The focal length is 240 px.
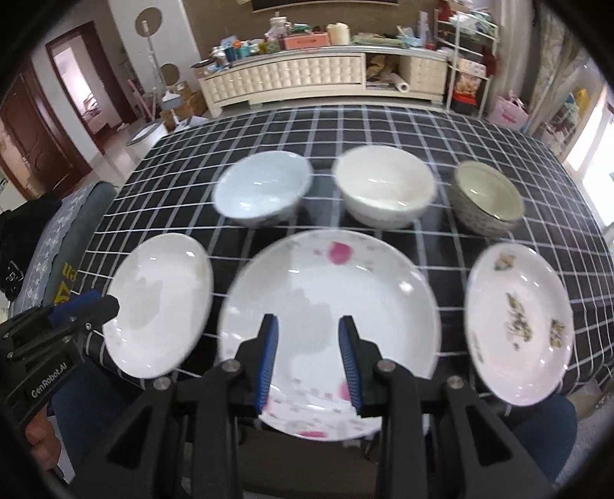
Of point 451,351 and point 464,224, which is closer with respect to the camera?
point 451,351

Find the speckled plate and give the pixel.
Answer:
(518, 323)

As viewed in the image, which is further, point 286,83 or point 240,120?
point 286,83

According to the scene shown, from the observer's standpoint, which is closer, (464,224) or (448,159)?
(464,224)

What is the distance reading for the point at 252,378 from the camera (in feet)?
0.235

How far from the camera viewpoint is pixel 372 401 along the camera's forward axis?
63mm

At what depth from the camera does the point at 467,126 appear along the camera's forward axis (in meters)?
0.371

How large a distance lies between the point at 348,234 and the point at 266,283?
0.302ft

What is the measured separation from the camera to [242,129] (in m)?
0.434

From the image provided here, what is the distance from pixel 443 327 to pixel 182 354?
0.252 meters

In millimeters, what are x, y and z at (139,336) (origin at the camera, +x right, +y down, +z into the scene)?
(-207, 93, 224)

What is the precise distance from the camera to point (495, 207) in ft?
0.780

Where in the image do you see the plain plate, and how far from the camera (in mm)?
[162,304], 244 mm

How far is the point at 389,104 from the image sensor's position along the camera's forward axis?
1.256 metres

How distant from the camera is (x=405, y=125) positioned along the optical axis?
1.236ft

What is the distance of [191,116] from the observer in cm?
139.9

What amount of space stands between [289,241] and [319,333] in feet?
0.301

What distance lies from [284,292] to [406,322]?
119mm

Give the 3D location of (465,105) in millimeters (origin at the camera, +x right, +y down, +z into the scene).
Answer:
(1124, -1100, 1104)

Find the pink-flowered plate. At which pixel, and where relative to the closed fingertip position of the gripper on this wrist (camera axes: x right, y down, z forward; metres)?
[329,299], offset (0.020, 0.001, 0.094)
